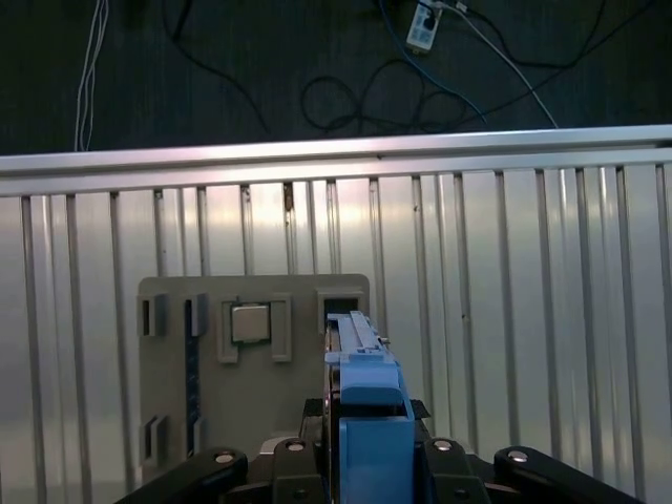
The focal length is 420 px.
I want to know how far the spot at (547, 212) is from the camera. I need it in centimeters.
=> Estimated at 39.4 cm.
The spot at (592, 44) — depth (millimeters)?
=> It's about 1274 mm away.
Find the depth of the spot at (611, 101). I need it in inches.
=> 50.1 in, roughly.
